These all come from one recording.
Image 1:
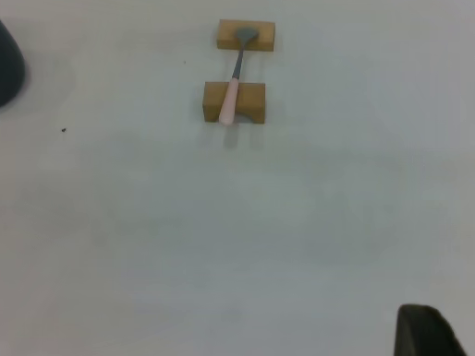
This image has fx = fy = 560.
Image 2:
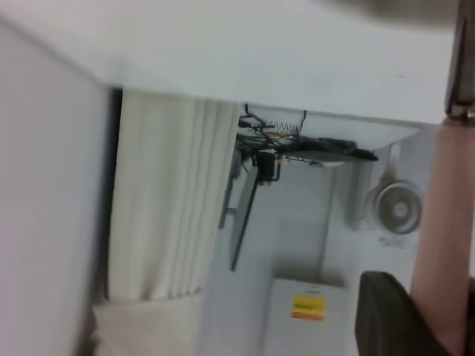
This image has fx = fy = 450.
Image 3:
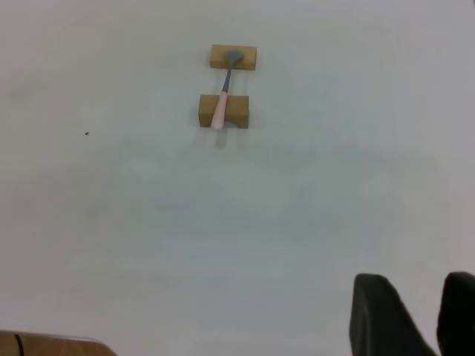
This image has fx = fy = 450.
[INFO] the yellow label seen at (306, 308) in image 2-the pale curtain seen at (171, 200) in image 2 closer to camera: The pale curtain
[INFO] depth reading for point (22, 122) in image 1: 56 cm
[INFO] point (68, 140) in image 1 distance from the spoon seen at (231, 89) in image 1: 17 cm
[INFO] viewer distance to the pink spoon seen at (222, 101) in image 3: 55 cm
